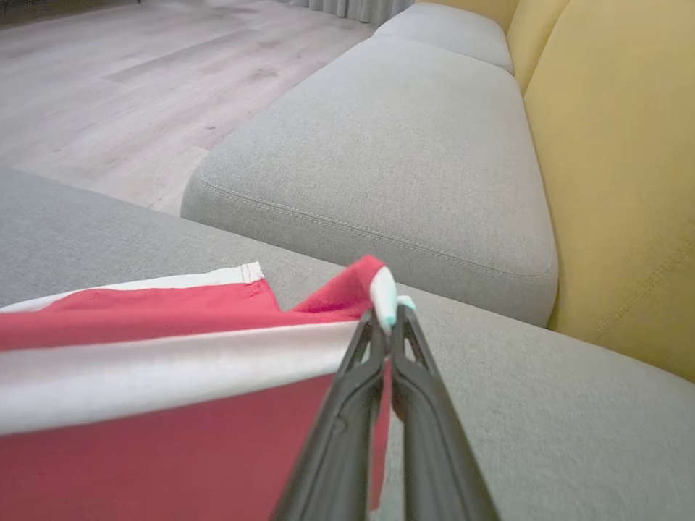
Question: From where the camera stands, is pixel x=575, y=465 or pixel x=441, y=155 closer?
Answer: Pixel x=575, y=465.

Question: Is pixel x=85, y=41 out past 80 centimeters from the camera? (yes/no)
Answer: Yes.

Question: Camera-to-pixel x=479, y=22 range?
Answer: About 183.6 centimeters.

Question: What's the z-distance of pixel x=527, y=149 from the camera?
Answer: About 73.1 centimeters.

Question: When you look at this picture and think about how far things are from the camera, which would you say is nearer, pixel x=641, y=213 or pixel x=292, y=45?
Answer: Pixel x=641, y=213.

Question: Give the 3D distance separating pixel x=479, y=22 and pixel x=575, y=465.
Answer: About 216.8 centimeters.

